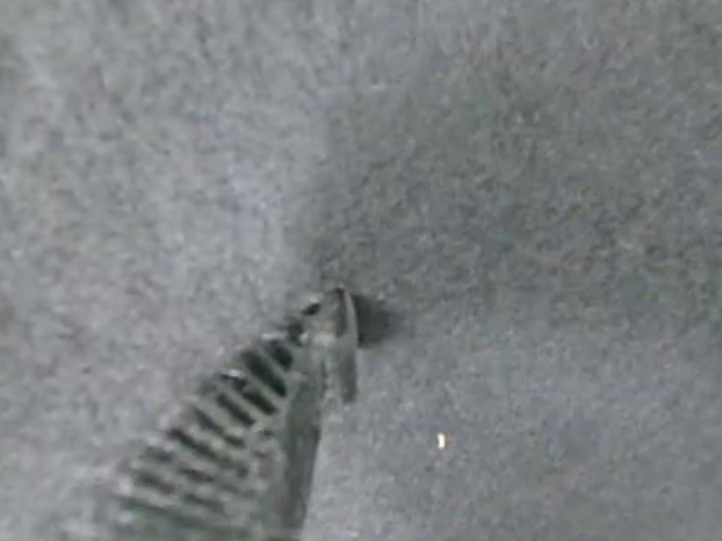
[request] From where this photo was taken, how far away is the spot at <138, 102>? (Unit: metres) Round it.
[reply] 0.11 metres
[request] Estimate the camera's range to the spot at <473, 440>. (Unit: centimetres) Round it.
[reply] 13 centimetres
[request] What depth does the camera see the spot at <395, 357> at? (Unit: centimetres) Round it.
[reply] 13 centimetres
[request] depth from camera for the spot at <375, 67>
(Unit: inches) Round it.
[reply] 4 inches
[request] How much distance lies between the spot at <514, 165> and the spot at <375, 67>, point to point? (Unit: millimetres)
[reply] 23 millimetres
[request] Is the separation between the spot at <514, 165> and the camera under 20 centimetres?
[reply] Yes
